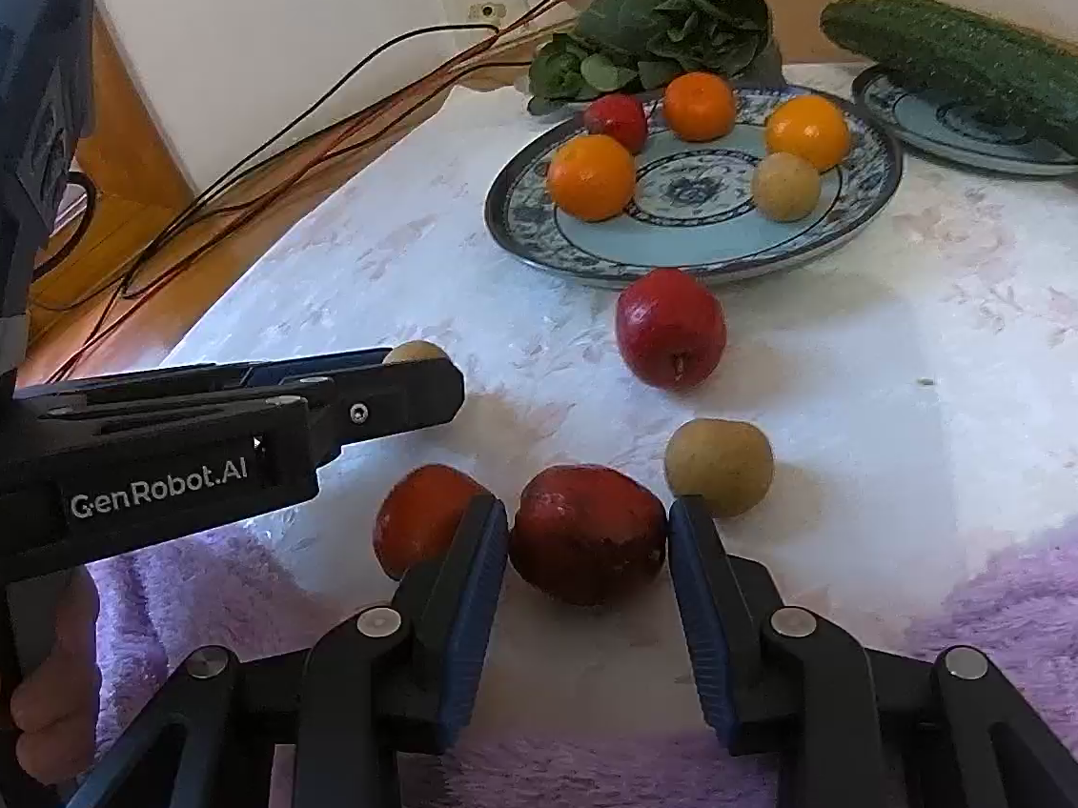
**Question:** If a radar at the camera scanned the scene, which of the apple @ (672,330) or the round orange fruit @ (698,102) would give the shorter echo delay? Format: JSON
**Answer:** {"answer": "the apple"}

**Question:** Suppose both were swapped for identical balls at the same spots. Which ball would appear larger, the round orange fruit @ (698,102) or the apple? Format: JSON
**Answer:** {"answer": "the apple"}

